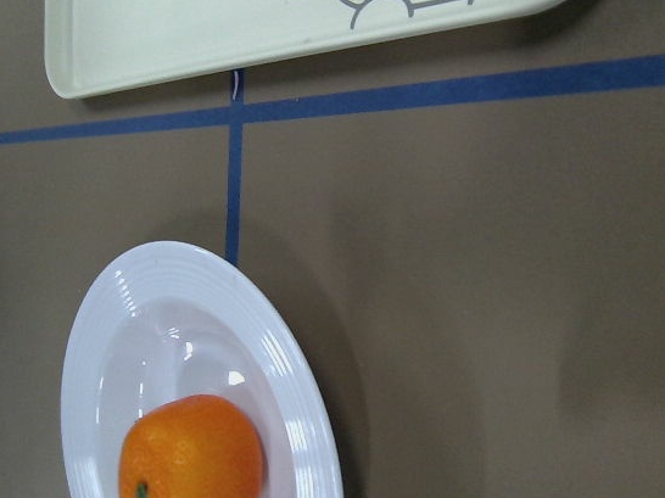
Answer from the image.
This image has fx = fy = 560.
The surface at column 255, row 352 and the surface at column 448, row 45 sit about 152 mm from each other.
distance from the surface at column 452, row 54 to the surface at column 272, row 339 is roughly 137 mm
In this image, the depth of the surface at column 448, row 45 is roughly 224 mm.
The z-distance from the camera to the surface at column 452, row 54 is 223 mm.
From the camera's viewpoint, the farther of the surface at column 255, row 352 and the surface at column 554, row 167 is the surface at column 255, row 352.
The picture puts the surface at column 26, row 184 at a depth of 453 mm.
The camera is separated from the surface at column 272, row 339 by 239 mm.
